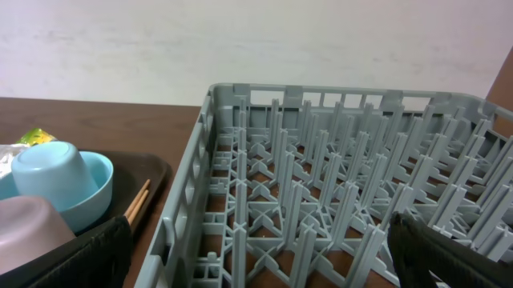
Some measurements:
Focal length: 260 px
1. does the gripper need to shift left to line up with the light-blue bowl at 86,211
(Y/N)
Y
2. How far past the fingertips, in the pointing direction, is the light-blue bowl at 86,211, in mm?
152mm
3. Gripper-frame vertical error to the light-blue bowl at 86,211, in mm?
down by 114mm
